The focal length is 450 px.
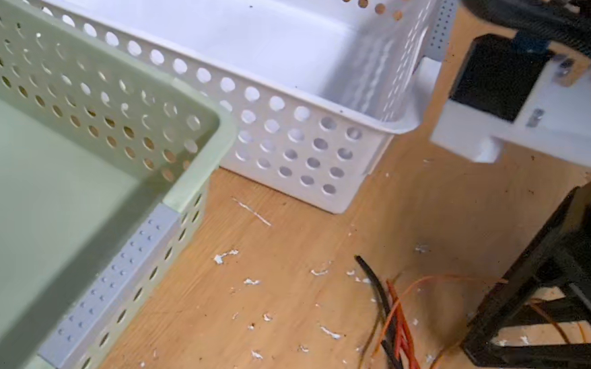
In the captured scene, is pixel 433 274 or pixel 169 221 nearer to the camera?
pixel 169 221

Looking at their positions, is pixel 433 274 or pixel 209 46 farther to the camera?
pixel 209 46

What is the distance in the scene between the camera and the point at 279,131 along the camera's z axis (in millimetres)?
277

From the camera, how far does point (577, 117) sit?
8.07 inches

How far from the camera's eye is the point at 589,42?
18.6 cm

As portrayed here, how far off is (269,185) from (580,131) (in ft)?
0.547

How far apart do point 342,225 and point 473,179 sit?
0.110 m

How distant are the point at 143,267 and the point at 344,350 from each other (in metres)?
0.135

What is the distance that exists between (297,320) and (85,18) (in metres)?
0.202

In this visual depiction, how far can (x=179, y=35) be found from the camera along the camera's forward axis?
0.389 meters

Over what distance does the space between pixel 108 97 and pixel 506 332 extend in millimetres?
272

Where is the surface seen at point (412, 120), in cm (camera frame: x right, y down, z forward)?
(5.7, -2.8, 25.9)

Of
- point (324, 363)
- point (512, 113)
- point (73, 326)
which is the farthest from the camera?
point (324, 363)

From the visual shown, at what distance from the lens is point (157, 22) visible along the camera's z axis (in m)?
0.394

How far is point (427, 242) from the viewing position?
321mm

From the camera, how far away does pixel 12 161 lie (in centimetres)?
28.2

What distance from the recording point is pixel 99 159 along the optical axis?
29.8 cm

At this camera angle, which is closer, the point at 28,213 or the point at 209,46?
the point at 28,213

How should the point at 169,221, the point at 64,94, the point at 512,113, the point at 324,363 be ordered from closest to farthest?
1. the point at 169,221
2. the point at 512,113
3. the point at 324,363
4. the point at 64,94

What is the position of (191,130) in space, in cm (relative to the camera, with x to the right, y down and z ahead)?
(-5.7, -2.6, 24.8)

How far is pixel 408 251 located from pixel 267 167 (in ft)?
0.344

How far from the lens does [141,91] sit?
24.8 centimetres

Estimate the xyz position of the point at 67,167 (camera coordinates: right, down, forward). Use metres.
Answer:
(-0.153, -0.012, 0.289)
